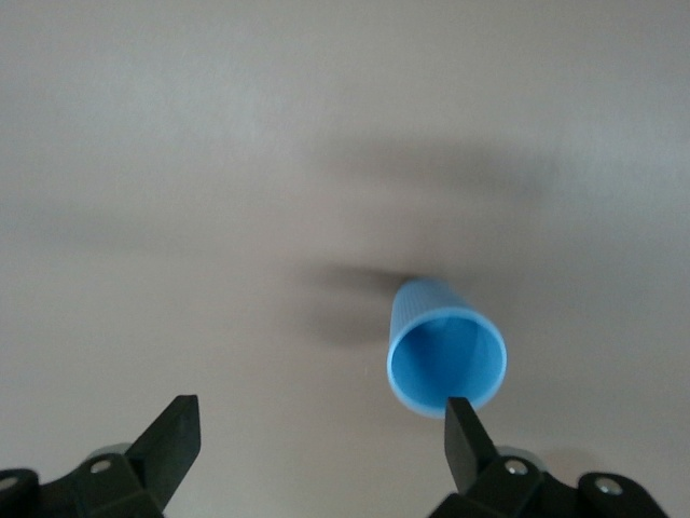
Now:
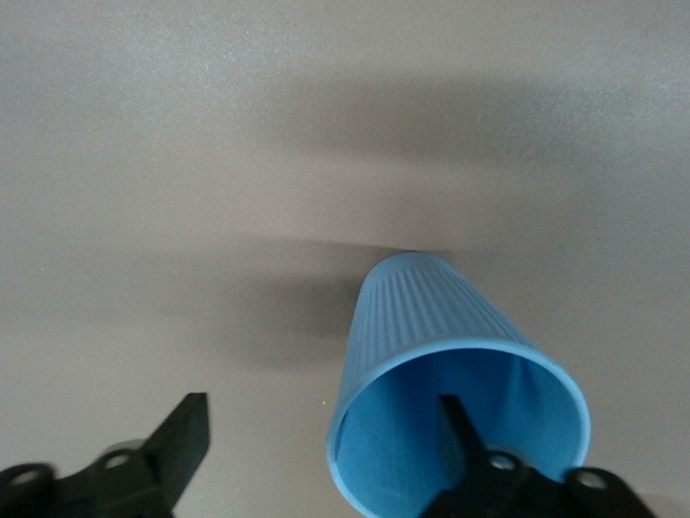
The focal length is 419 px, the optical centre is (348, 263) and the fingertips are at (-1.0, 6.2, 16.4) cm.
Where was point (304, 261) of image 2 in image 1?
[355, 275]
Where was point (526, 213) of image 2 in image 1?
[492, 245]
